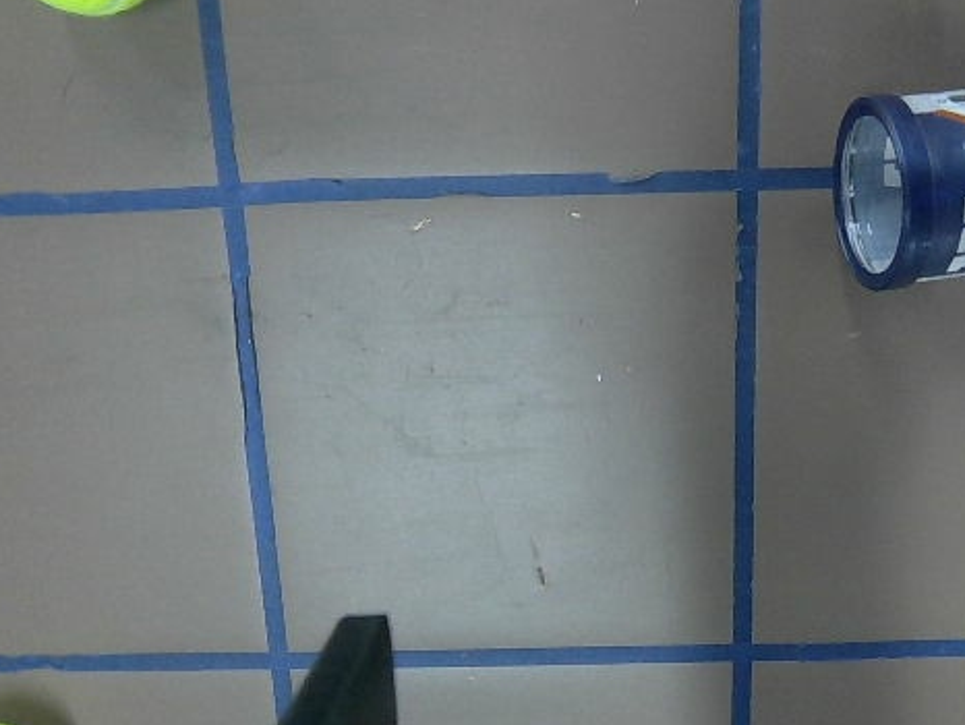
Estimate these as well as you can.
the can @ x=930, y=195 horizontal side vs hand - right
fingertip plane to the can @ x=930, y=195 - 0.231 metres
